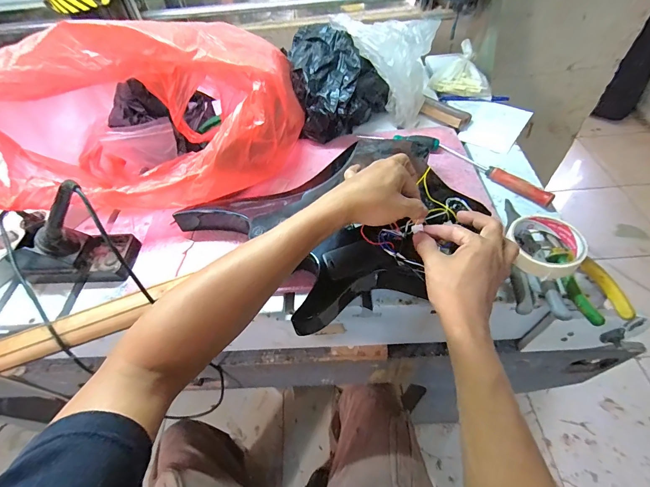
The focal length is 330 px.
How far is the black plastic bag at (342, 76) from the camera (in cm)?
61.8
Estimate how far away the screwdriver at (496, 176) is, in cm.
54.9
